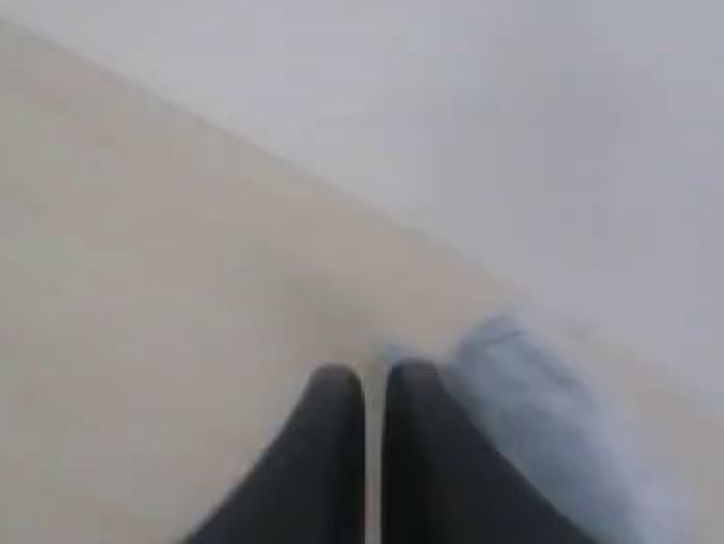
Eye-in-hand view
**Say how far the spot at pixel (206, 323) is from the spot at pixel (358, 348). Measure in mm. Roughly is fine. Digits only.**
114

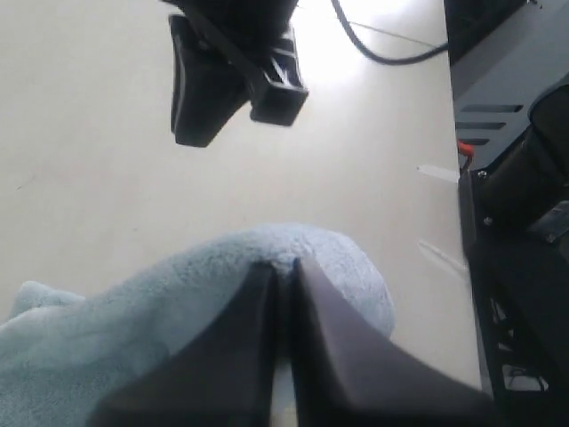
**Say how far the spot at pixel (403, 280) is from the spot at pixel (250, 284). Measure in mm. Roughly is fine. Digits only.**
374

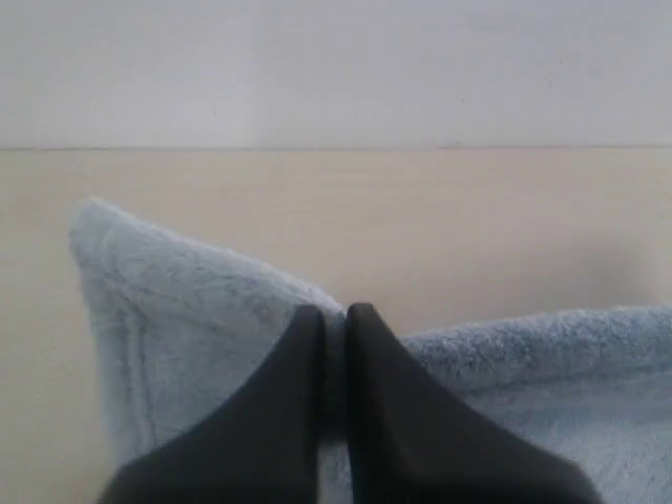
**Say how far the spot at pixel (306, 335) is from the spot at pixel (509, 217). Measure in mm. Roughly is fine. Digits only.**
514

